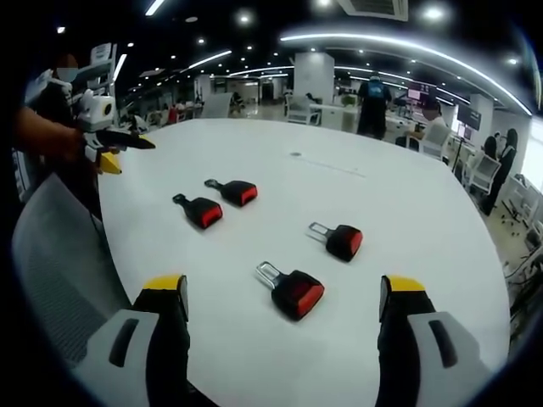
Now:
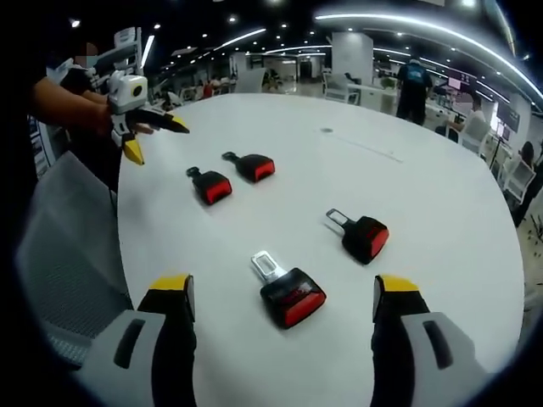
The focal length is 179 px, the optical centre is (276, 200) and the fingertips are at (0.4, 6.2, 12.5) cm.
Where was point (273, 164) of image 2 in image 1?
[256, 189]
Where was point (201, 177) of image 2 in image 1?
[190, 204]
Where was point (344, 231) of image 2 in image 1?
[326, 239]
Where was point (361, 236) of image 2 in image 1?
[342, 241]
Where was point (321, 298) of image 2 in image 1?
[321, 290]
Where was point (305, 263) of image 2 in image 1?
[299, 267]
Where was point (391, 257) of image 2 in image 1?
[369, 254]
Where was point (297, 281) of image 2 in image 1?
[299, 279]
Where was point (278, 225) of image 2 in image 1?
[270, 240]
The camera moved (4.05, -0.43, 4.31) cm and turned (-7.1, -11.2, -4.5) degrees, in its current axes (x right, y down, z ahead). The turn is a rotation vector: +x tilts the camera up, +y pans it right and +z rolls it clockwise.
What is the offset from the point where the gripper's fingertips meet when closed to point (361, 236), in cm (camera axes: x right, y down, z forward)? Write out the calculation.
Match in image 1: (342, 241)
Lens distortion: too large to triangulate
Depth ≈ 19.3 cm
Right of the camera ≈ 10.1 cm
Down from the camera ≈ 4.3 cm
Offset = (right, down, depth) - fingertips = (10.1, 4.3, 19.3) - (0.4, 6.2, 12.5) = (9.7, -1.9, 6.8) cm
Would closing now pinch that exact spot? no
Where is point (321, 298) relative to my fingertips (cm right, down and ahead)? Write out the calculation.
Match in image 1: (321, 290)
Lens distortion: significant, but it mostly cancels in the depth
Corrected for the turn = (321, 290) rotated by (7.1, 11.2, 4.5) degrees = (350, 273)
Shift in x = 350 - 321 = 29 px
Pixels from centre = 350 - 276 = 74 px
Depth = (focal length · move right - pixels from centre · move ahead) / shift = (179 · 4.05 - 74 · 4.31) / 29 = (724.95 - 318.94) / 29 = 406.01 / 29 = 14.0 cm
Right of the camera ≈ 4.1 cm
Down from the camera ≈ 8.8 cm
Offset = (right, down, depth) - fingertips = (4.1, 8.8, 14.0) - (0.4, 6.2, 12.5) = (3.7, 2.6, 1.5) cm
Would closing now pinch that exact spot? no
